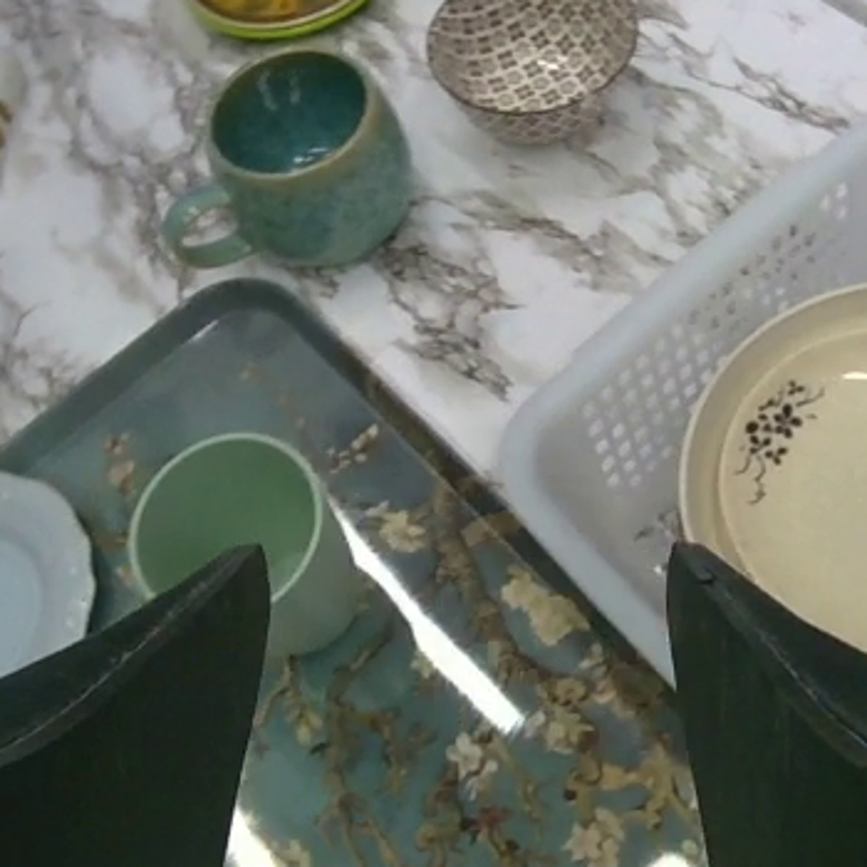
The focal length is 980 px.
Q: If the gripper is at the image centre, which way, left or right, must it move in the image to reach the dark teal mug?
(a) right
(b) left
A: b
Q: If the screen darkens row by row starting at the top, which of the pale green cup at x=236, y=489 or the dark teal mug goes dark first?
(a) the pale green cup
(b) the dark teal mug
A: b
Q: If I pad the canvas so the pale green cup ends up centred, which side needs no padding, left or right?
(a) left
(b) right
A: b
